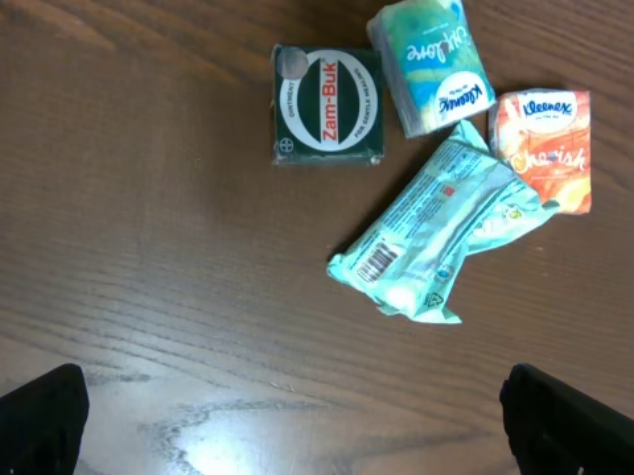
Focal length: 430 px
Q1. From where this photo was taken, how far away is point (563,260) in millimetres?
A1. About 299 mm.

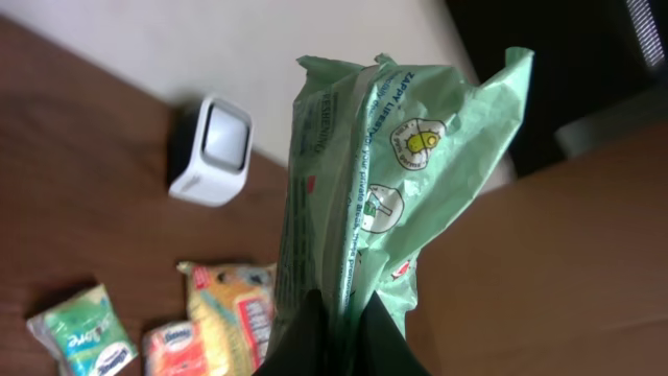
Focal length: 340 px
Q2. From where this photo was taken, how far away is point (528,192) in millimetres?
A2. About 930 mm.

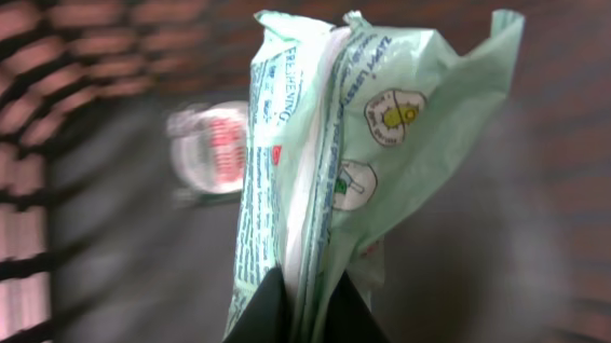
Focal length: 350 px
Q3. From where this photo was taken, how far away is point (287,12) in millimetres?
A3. About 176 mm.

